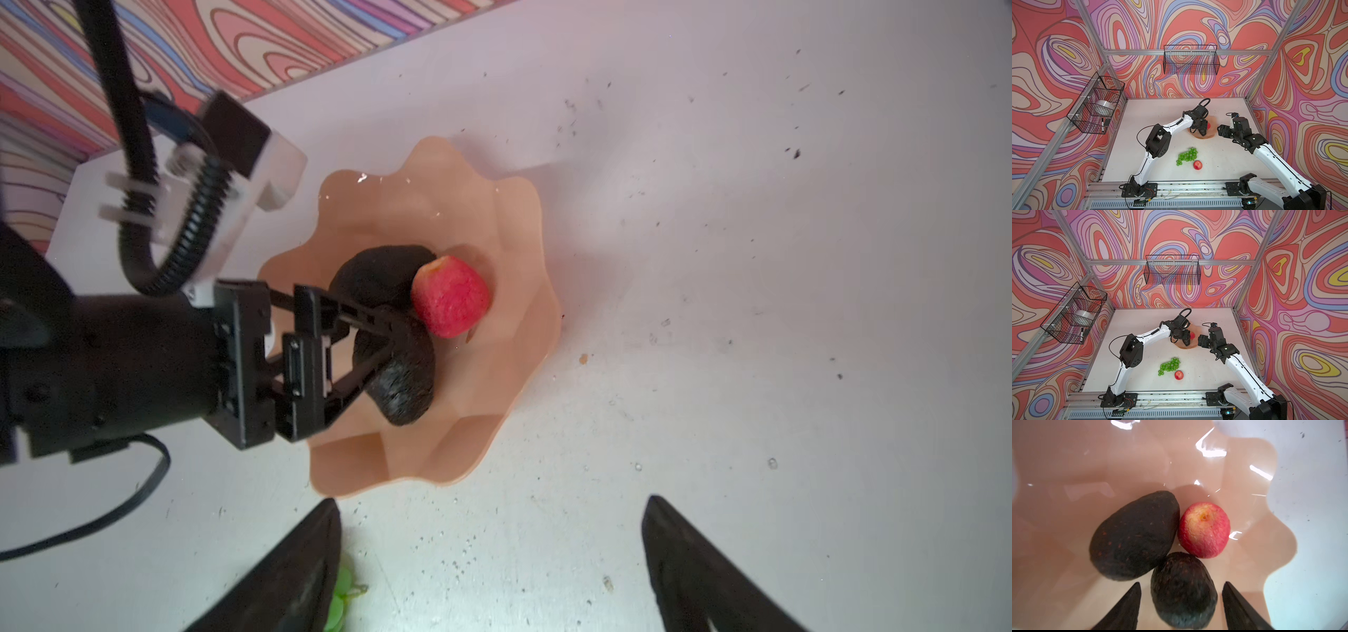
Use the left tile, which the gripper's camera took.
[request] how much sideways and how much vertical for the gripper to target the peach fruit bowl at pixel (493,219)
No need to be exact. Reply in plain English.
[reply] Shift it 1 cm to the right and 2 cm up.
[request] Report the depth value at the peach fruit bowl at pixel (493,219). No need to be exact. Reply in plain English.
[reply] About 28 cm from the camera.
